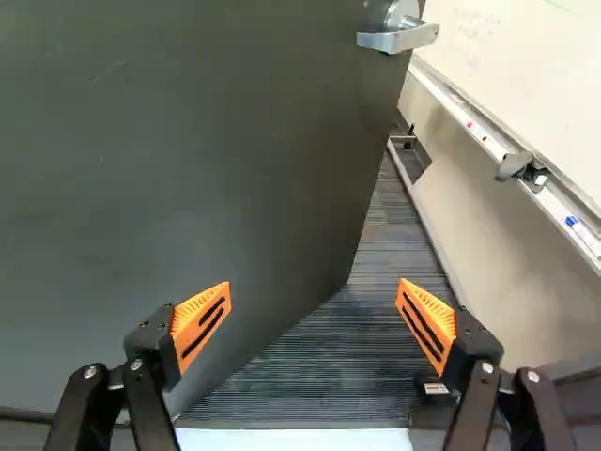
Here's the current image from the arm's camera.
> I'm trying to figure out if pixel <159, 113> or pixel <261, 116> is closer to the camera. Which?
Closer: pixel <159, 113>
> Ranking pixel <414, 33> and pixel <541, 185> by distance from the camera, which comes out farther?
Pixel <541, 185> lies farther out.
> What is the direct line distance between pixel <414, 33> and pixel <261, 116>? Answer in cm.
~26.4 cm
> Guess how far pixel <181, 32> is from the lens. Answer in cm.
Roughly 21.6 cm.
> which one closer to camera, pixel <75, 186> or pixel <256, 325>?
Pixel <75, 186> sits closer.
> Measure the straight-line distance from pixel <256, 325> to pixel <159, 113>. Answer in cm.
~66.2 cm
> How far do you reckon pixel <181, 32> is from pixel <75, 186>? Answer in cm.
I'd say 19.4 cm.
